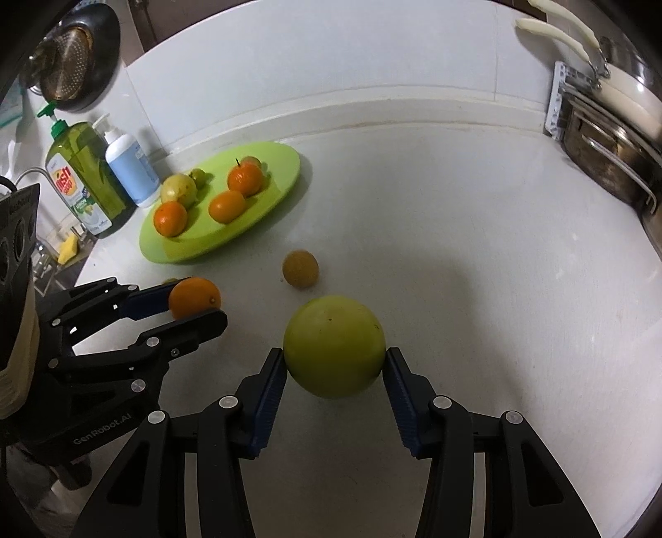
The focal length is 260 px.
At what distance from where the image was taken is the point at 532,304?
0.146m

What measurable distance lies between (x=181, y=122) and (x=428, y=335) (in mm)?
462

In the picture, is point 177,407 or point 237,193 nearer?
point 177,407

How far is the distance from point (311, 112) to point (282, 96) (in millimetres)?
54

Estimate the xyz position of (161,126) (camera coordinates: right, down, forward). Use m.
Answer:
(-0.296, -0.271, 0.298)

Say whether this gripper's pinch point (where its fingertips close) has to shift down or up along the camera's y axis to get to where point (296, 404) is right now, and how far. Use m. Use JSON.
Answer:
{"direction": "down", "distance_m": 0.035}

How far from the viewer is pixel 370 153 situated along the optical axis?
0.933 feet

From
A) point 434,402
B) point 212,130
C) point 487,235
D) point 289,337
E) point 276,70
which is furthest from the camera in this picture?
point 212,130

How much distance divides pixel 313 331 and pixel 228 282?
0.430ft

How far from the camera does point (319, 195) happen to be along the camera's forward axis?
9.73 inches

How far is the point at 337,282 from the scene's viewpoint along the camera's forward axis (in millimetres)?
184

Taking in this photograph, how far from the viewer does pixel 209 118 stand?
31.2 centimetres

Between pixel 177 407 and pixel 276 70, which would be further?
pixel 276 70

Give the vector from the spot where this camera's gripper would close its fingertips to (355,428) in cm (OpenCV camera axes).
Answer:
(1.1, 4.4, -0.2)

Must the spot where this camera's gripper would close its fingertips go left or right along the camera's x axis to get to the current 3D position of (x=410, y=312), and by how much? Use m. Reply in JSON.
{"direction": "right", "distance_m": 0.049}

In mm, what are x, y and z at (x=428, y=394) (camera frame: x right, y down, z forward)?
(34, 39, 80)

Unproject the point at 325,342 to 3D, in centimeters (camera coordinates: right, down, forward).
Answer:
(-0.4, 2.3, 9.8)

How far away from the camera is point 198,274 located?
0.215 meters

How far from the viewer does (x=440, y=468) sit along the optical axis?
4.8 centimetres

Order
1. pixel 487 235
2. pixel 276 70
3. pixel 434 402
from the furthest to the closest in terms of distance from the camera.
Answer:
pixel 276 70
pixel 487 235
pixel 434 402

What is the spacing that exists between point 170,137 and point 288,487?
50.0cm

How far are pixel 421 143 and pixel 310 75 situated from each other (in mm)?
191

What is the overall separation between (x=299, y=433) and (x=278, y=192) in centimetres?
20.7

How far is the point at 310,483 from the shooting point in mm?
111

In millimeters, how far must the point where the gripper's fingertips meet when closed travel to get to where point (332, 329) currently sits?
35

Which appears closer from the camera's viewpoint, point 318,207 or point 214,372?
point 214,372

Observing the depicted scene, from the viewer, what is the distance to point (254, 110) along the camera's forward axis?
1.035ft
